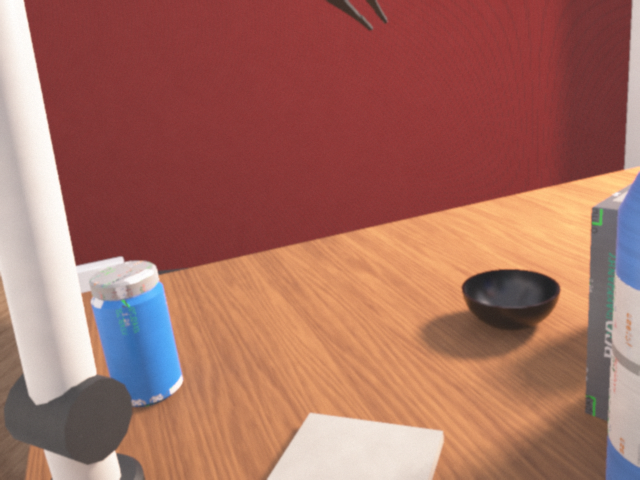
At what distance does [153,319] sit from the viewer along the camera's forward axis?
1.754 feet

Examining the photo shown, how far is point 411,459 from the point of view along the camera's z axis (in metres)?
0.44

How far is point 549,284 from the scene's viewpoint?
2.054 ft

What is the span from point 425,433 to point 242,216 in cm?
293.4

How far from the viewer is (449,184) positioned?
324.4 cm

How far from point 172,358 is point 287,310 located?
181 mm

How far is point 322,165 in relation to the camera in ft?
10.61

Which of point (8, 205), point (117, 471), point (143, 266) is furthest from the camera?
point (143, 266)

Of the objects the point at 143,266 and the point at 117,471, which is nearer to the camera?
the point at 117,471

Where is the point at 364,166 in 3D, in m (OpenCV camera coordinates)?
(0.230, -0.380, 3.228)

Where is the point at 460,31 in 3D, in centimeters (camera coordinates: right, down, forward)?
(67.3, -99.8, 299.3)

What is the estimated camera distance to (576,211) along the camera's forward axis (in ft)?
3.02

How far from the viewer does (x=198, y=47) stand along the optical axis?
3.06 m

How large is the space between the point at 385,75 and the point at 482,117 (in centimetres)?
53.0

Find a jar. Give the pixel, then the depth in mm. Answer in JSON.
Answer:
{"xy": [136, 331], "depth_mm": 528}

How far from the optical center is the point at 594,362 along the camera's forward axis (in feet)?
1.50

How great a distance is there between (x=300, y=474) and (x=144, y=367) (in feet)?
0.59

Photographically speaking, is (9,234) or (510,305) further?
(510,305)
